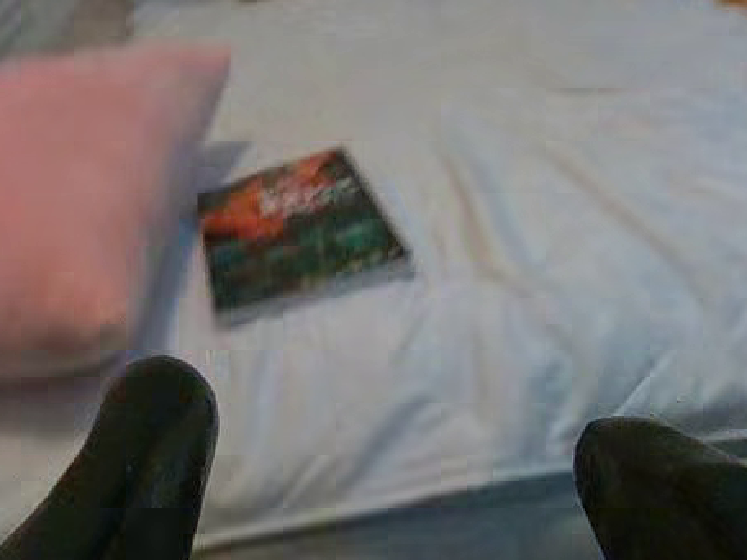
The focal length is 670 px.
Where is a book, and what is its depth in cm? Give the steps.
Location: (297, 230)
Edge pixels: (207, 256), (379, 209)
Size in pixels = sqrt((379 - 207)^2 + (256 - 209)^2) = 178 px
Physical size: about 13.5 cm
Depth = focal length * physical size / size in pixels = 670 * 13.5 / 178 = 50.8 cm
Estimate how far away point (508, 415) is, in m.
0.39
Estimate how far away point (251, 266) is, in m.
0.48
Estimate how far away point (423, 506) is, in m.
0.39
